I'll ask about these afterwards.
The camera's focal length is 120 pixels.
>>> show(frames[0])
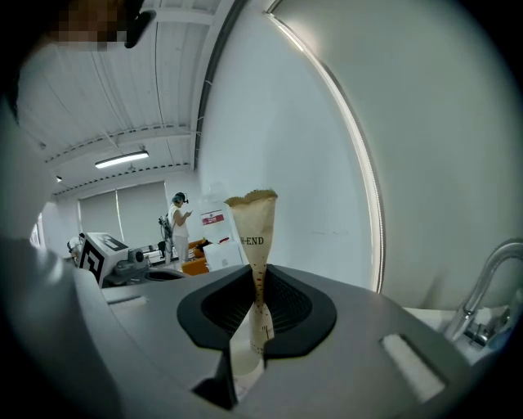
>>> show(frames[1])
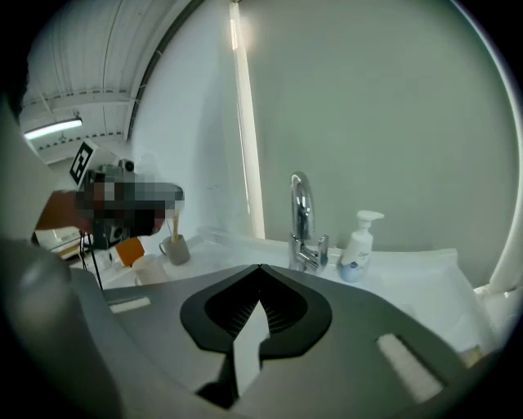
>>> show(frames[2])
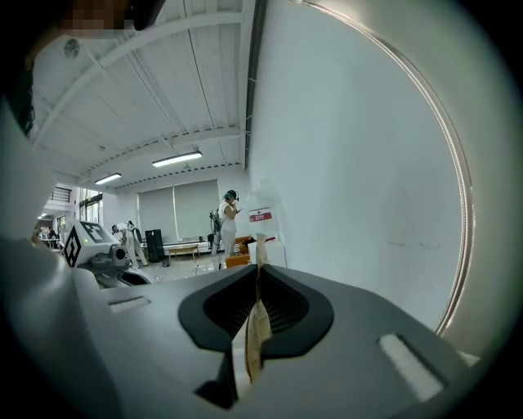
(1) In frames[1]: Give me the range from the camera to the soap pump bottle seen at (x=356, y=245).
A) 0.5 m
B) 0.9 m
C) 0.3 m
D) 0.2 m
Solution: D)
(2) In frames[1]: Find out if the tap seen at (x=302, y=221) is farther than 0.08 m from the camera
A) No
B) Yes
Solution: B)
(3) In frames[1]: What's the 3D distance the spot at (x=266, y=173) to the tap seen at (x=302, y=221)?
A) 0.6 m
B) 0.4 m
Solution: B)
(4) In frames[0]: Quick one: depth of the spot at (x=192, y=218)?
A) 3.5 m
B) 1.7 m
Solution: A)
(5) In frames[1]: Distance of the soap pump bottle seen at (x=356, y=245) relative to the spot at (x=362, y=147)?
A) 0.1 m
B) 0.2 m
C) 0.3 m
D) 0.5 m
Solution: C)
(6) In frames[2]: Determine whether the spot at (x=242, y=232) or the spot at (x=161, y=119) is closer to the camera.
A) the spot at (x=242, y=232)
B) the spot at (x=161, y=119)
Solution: B)
